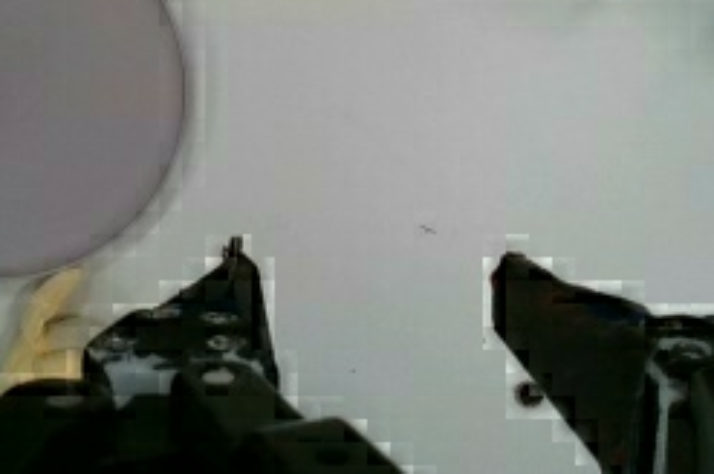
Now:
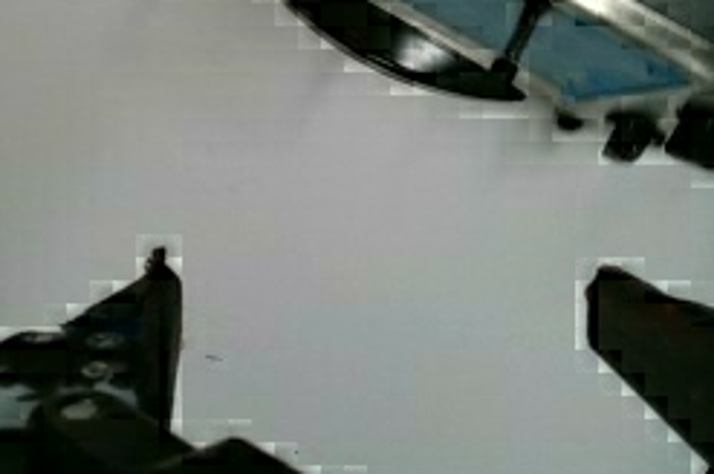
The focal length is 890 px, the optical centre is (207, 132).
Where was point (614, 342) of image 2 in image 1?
on the gripper
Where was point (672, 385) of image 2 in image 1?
on the gripper
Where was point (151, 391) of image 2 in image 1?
on the gripper
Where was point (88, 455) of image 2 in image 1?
on the gripper
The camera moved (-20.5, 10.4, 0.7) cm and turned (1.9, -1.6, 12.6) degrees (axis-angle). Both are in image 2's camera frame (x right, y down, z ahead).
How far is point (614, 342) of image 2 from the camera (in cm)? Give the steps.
Match in image 1: it moves with the camera, so can't triangulate
Depth ≈ 15.9 cm
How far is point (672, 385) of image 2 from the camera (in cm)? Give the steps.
Match in image 1: it moves with the camera, so can't triangulate
Depth ≈ 14.3 cm
